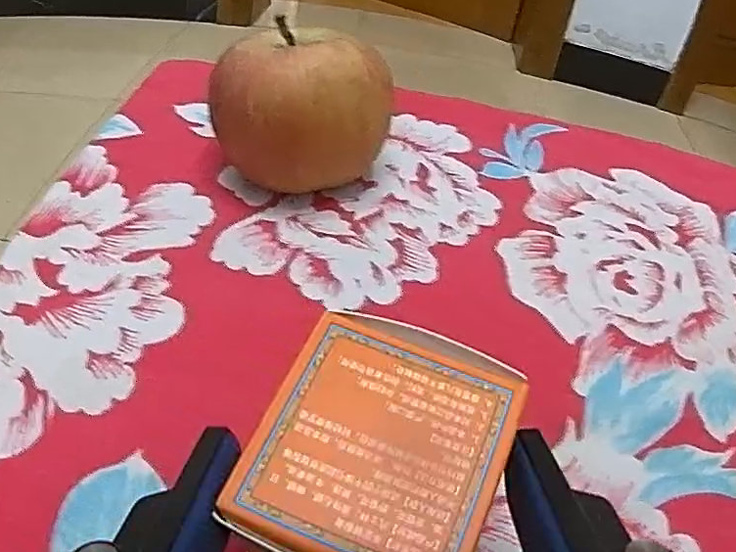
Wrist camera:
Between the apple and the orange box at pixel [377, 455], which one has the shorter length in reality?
The orange box.

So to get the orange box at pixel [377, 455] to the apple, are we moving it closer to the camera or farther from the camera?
Farther.

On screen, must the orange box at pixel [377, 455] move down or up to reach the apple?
Up.

